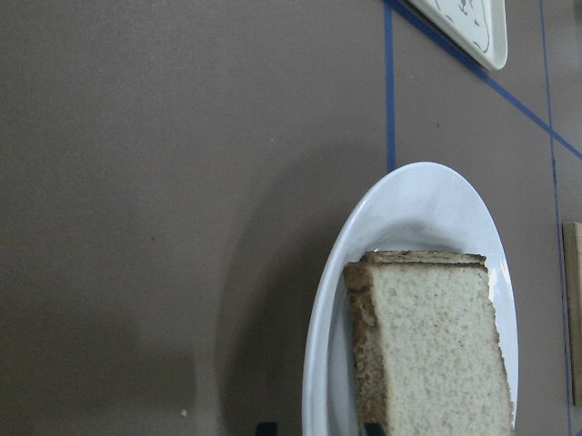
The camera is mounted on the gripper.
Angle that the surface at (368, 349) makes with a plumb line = 7 deg
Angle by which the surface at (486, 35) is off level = 4 deg
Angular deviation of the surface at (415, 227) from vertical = 59 deg
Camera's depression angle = 45 deg
